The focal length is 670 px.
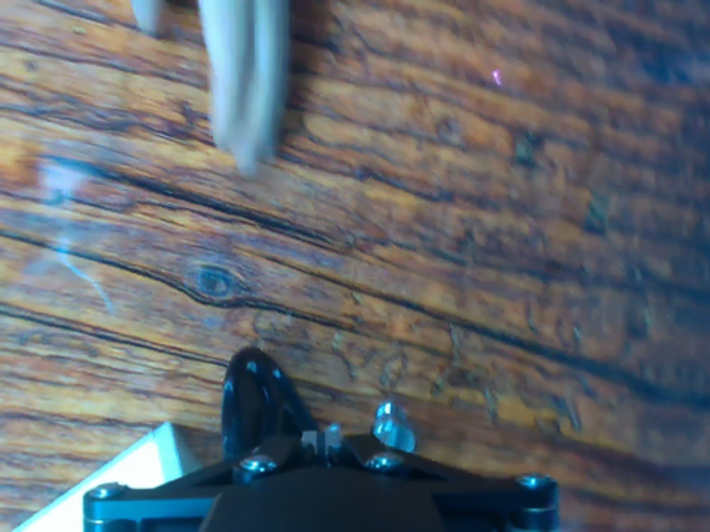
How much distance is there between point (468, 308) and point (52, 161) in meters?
0.286

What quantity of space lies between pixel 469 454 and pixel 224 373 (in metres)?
0.196

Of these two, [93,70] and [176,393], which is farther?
[176,393]

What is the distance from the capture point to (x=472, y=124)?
1.493 ft

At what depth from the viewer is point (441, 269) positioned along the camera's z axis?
46.7 centimetres

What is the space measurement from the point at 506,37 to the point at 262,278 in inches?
9.03

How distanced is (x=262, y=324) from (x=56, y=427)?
0.137 metres

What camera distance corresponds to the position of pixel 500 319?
489mm

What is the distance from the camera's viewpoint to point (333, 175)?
0.430m

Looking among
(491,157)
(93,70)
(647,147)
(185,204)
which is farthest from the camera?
(647,147)

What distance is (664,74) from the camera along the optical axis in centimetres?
49.9

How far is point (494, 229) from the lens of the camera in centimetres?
47.5

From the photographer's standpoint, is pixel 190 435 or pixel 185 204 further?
pixel 190 435

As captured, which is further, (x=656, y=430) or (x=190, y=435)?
(x=656, y=430)

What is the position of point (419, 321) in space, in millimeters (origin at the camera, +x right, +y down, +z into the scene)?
(45, 39, 468)

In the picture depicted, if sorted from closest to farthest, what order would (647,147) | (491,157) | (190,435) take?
(190,435) → (491,157) → (647,147)

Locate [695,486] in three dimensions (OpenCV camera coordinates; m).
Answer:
(0.288, 0.187, 0.578)

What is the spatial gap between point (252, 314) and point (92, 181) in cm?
12.5

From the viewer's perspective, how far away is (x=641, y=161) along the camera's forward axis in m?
0.505

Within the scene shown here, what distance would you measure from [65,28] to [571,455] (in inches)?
18.14

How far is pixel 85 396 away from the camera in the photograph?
403 millimetres

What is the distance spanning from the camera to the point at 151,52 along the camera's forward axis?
0.381 metres

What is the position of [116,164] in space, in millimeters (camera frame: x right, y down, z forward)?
(-139, -59, 386)
